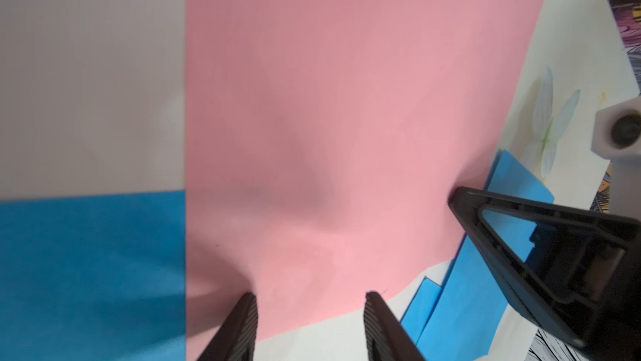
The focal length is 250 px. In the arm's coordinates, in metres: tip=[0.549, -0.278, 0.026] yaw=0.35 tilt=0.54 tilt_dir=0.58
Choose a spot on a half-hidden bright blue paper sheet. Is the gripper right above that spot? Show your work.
Half-hidden bright blue paper sheet: pixel (459, 333)
Spot straight below the gripper: (299, 285)
Offset right in the image ≈ 0.158 m
Offset up in the image ≈ -0.130 m
Image right, in the arm's axes = (cos(yaw), sin(yaw)) = (cos(0.35), sin(0.35)) = (0.939, 0.343)
Image up, in the arm's axes = (-sin(yaw), cos(yaw)) = (-0.343, 0.939)
Move = offset right * image right + offset up * image up = 0.158 * (0.939, 0.343) + (-0.130) * (-0.343, 0.939) = (0.193, -0.068) m
Target = tip + move = (0.549, -0.278) + (0.193, -0.068) = (0.742, -0.346) m
Length of the move = sqrt(0.193^2 + (-0.068)^2) = 0.205 m
Lined up (within 0.02 m)? 0.205 >= 0.02, so no
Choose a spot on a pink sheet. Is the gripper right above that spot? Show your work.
Pink sheet: pixel (357, 55)
Spot straight below the gripper: (299, 285)
Offset right in the image ≈ 0.024 m
Offset up in the image ≈ 0.084 m
Image right, in the arm's axes = (cos(yaw), sin(yaw)) = (cos(0.35), sin(0.35)) = (0.939, 0.343)
Image up, in the arm's axes = (-sin(yaw), cos(yaw)) = (-0.343, 0.939)
Move = offset right * image right + offset up * image up = 0.024 * (0.939, 0.343) + 0.084 * (-0.343, 0.939) = (-0.006, 0.087) m
Target = tip + move = (0.549, -0.278) + (-0.006, 0.087) = (0.543, -0.191) m
Length of the move = sqrt((-0.006)^2 + 0.087^2) = 0.087 m
Lined up (within 0.02 m)? 0.087 >= 0.02, so no
